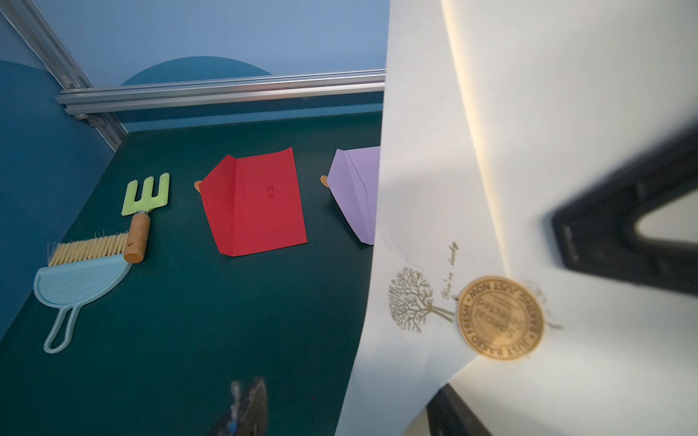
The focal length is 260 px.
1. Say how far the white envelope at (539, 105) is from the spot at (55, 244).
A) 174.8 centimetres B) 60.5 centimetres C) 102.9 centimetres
B
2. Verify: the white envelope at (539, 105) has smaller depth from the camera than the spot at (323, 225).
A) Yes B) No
A
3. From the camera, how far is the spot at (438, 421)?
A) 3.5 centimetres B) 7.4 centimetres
B
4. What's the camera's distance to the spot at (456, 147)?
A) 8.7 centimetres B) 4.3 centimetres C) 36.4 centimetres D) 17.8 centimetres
A
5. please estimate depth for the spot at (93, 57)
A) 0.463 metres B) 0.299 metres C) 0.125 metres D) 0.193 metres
A
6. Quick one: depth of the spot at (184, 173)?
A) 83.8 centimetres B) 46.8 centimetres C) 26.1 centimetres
B
